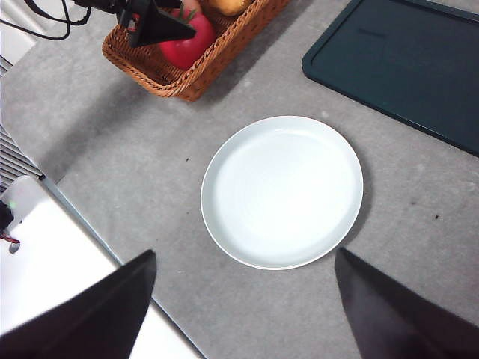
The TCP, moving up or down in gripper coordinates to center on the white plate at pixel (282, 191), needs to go 8.3 cm down.
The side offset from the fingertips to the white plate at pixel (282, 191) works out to 4.3 cm to the right.
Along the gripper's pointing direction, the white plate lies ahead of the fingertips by 25.4 cm.
